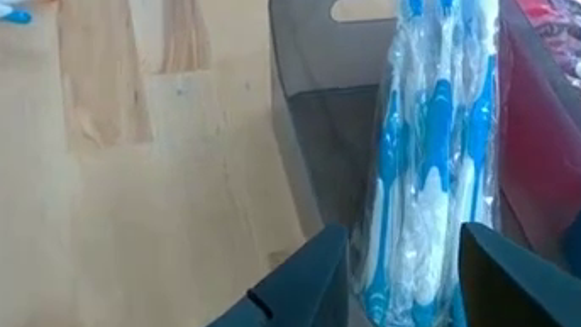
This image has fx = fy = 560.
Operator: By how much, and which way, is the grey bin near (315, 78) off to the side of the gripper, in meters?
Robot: About 0.040 meters to the left, I think.
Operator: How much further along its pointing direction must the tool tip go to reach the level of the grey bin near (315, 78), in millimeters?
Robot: It's 237 millimeters.
